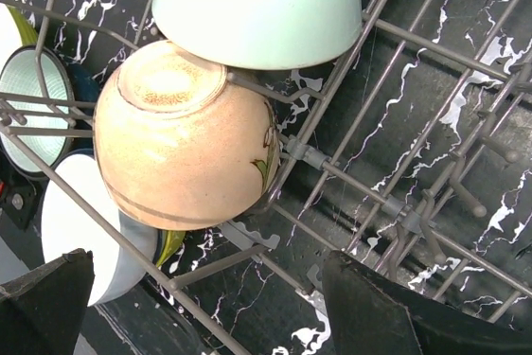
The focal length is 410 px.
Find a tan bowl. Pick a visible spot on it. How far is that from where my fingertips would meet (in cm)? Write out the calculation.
Where the fingertips would meet: at (204, 259), depth ~ 14.9 cm
Tan bowl: at (187, 150), depth ~ 20.4 cm
Ahead = object depth - fingertip depth = 20.4 - 14.9 = 5.5 cm
Right of the fingertips ~ -1.1 cm
Down from the fingertips ~ -4.8 cm
Distance = sqrt(ahead**2 + right**2 + down**2) = sqrt(5.5**2 + (-1.1)**2 + (-4.8)**2) = 7.4 cm
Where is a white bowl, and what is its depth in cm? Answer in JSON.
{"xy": [70, 229], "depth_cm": 33.1}
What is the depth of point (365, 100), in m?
0.287
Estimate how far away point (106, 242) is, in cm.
28.6
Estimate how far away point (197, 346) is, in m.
0.401
